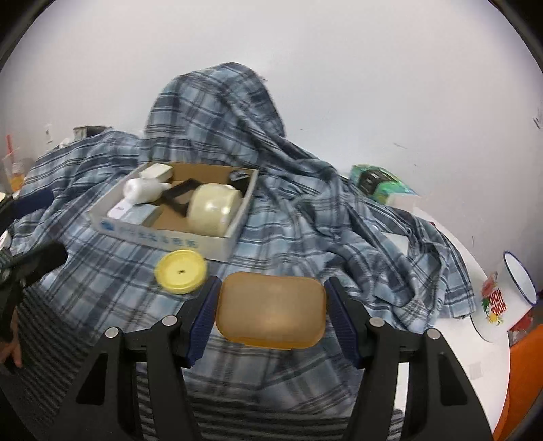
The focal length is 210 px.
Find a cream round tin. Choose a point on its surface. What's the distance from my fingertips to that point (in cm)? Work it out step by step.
Where the fingertips would meet: pixel (271, 284), depth ≈ 12.9 cm
Cream round tin: pixel (214, 210), depth ≈ 22.0 cm
Forward = object depth − fingertip depth = 22.0 − 12.9 = 9.1 cm
Right of the fingertips ≈ -6.1 cm
Down from the fingertips ≈ -5.4 cm
Straight-line distance = √(forward² + right² + down²) = √(9.1² + (-6.1)² + (-5.4)²) = 12.2 cm
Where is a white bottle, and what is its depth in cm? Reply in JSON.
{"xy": [143, 190], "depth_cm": 26.6}
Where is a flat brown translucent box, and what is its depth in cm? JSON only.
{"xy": [272, 310], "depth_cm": 10.1}
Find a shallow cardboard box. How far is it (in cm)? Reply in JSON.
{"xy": [163, 237], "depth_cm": 22.6}
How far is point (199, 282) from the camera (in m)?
0.205
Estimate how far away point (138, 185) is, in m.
0.258
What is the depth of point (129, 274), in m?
0.206
